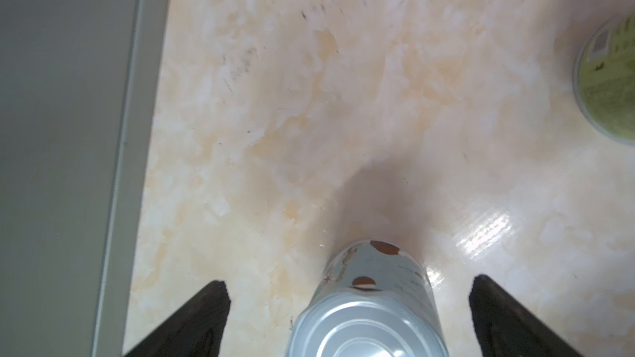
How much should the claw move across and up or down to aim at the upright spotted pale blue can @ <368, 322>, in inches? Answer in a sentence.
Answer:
Aiming the tool tip at the upright spotted pale blue can @ <368, 322> without moving forward requires 0.4 inches to the right and 1.0 inches down.
